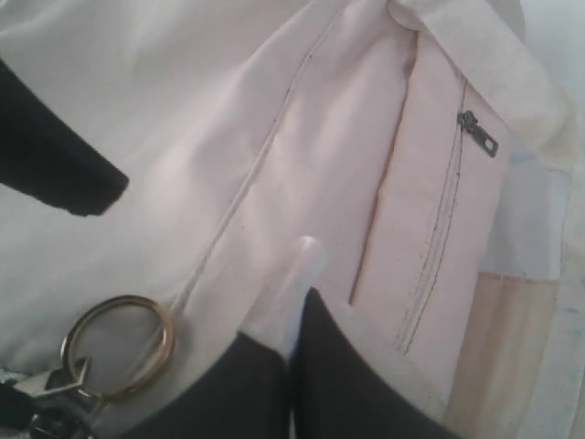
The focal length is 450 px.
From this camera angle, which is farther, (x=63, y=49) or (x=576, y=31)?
(x=576, y=31)

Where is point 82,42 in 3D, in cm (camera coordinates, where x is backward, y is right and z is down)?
(-24.4, -11.2, -8.5)

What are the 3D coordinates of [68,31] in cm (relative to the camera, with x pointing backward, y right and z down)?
(-24.8, -12.2, -9.2)

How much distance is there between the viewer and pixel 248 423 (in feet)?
0.198

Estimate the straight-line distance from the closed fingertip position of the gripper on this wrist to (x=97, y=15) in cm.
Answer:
21.8

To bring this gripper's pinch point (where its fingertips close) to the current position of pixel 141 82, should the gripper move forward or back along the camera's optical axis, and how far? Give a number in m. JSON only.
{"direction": "forward", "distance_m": 0.123}

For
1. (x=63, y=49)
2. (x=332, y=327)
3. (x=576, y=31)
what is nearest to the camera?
(x=332, y=327)

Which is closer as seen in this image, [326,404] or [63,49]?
[326,404]

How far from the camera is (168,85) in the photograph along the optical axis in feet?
0.802

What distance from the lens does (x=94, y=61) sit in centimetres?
24.1

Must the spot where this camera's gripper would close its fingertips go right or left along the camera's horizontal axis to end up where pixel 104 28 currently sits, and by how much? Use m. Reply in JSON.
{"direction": "left", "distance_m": 0.101}

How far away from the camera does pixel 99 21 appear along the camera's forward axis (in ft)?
0.823

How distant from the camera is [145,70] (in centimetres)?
24.4

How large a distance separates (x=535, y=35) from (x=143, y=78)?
35.6cm

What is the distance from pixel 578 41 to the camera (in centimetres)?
40.0

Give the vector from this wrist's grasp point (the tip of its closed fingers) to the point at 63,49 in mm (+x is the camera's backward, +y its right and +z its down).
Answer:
(-123, -121, -112)

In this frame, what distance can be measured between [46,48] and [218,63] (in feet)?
0.300

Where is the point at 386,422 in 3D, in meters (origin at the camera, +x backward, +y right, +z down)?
(-0.062, 0.013, 0.031)

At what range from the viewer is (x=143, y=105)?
0.239 metres

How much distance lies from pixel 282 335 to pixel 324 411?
1.07 inches

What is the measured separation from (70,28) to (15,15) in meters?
0.037

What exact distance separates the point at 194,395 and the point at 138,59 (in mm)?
216

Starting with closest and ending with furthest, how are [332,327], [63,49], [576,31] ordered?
[332,327] → [63,49] → [576,31]

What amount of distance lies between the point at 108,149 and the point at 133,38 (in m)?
0.065

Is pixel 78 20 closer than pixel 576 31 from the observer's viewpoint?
Yes

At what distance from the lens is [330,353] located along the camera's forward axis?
0.274 ft

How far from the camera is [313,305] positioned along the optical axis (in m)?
0.103
